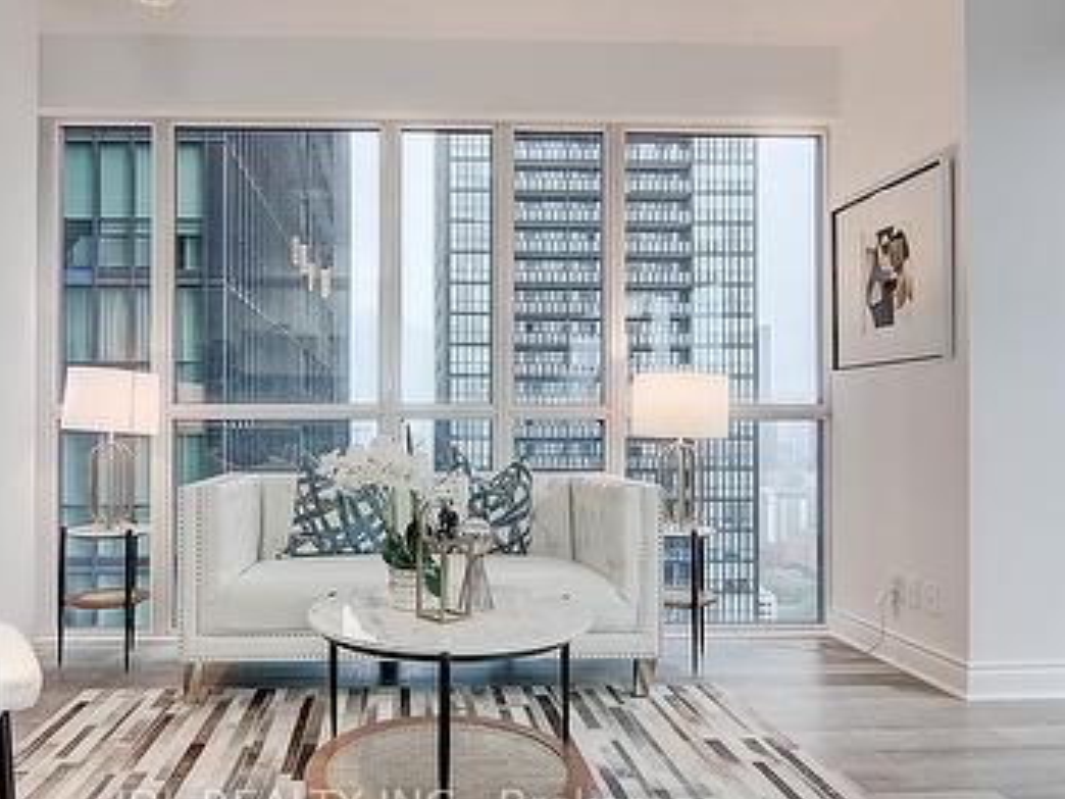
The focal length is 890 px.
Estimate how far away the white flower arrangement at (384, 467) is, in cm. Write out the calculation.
Edge pixels: (320, 461), (433, 466)
True size ≈ 30.8 cm
Size in pixels = sqrt((433 - 320)^2 + (466 - 461)^2) = 113 px
Distance from the camera = focal length * true size / size in pixels = 890 * 30.8 / 113 = 242.6 cm
